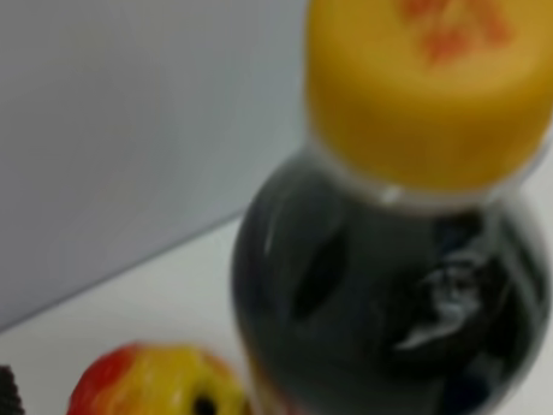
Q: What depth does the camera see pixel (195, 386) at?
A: 23.2 cm
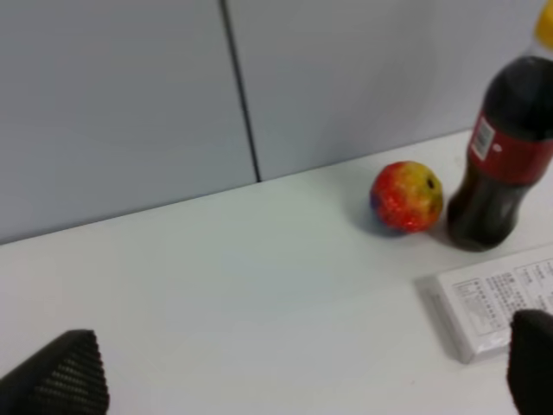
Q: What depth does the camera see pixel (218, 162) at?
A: 51.2 cm
